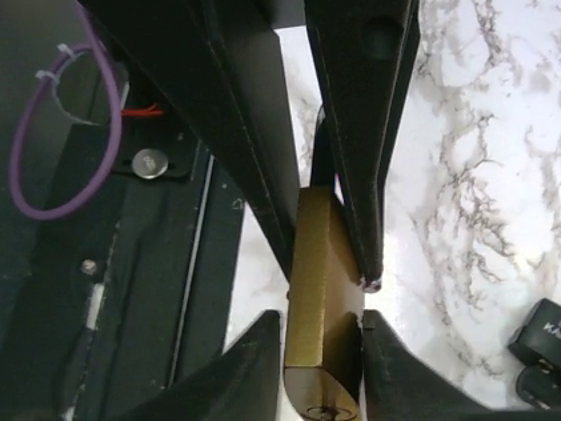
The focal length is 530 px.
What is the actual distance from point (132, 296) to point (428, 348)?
0.768 ft

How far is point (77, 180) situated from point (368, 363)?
41.1 cm

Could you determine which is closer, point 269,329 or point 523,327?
point 269,329

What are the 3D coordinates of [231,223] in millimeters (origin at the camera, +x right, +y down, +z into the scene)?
(-40, 11, 450)

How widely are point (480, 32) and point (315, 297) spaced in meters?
0.512

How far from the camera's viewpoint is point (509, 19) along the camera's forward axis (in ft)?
1.803

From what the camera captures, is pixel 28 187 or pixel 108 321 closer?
pixel 108 321

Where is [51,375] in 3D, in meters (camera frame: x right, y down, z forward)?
(-0.166, 0.121, 0.392)

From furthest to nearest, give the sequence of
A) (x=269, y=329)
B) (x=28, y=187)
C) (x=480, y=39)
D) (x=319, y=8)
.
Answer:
(x=480, y=39) > (x=28, y=187) > (x=269, y=329) > (x=319, y=8)

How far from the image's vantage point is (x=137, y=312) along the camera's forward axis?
41.3 centimetres

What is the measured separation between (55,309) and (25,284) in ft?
0.108

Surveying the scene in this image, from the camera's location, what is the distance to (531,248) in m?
0.425

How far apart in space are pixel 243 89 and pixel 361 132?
2.7cm

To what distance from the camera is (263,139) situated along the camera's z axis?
127mm

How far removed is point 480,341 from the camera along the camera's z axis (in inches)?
15.32

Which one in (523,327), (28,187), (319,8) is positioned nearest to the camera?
(319,8)

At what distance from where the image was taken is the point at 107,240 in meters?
0.441

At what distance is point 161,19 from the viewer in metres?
0.099

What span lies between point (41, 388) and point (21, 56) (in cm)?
31.9

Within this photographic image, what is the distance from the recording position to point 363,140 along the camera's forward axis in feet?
0.391

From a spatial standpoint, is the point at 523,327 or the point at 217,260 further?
the point at 217,260

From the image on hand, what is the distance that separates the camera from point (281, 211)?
0.138 meters

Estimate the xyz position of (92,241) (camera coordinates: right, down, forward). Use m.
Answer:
(-0.150, 0.026, 0.441)
